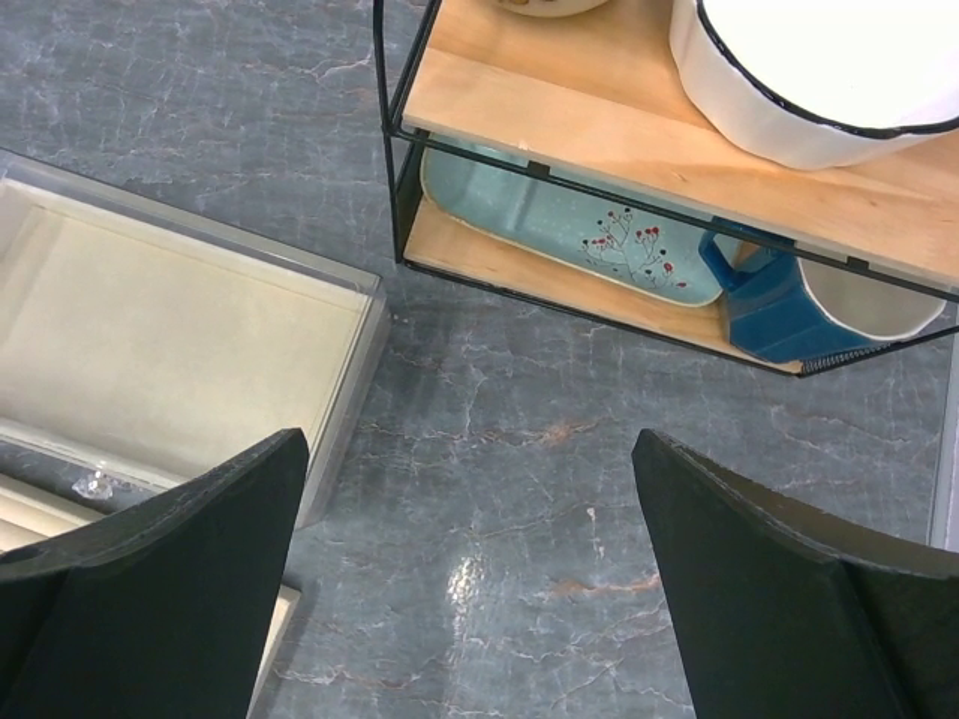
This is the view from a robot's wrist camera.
fingertips to the blue mug @ (764, 292) under 40 centimetres?
Answer:
Yep
